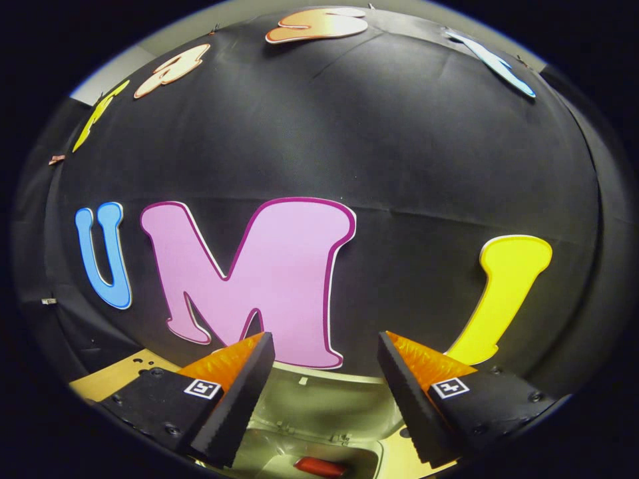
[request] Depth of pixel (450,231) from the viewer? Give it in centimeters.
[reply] Depth: 21.7 cm.
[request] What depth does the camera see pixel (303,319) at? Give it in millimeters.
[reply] Approximately 266 mm.
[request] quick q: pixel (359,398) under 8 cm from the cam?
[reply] Nope.
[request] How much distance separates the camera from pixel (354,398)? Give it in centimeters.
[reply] About 11.4 cm from the camera.
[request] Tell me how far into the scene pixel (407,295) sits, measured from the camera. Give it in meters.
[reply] Looks like 0.242 m.
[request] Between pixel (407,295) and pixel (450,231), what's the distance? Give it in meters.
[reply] Roughly 0.105 m in a straight line.
